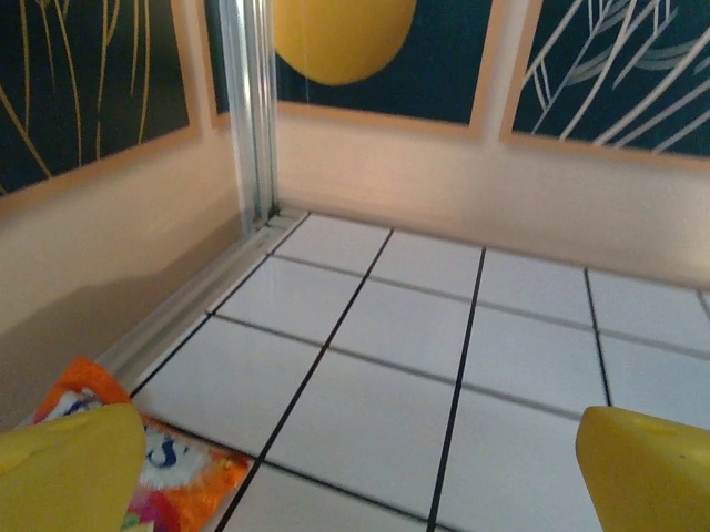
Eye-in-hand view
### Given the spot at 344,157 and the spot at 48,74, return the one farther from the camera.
The spot at 344,157.

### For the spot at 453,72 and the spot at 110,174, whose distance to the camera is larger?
The spot at 453,72.

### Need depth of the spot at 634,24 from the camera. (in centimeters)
36.0 centimetres.

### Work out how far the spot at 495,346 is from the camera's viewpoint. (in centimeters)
33.6 centimetres.

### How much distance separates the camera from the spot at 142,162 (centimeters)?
37.1 centimetres.

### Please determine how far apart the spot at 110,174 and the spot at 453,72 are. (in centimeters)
32.0 centimetres.

